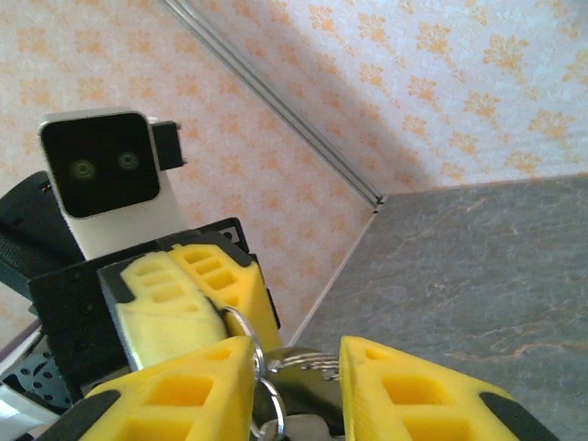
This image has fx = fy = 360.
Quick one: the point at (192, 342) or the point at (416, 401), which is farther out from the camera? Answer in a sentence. The point at (192, 342) is the farther one.
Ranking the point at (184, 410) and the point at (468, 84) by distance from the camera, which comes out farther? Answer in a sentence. The point at (468, 84) is the more distant one.
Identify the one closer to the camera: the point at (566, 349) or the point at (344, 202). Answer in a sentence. The closer one is the point at (566, 349).
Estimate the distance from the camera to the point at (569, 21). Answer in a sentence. It's roughly 38.0 cm from the lens.
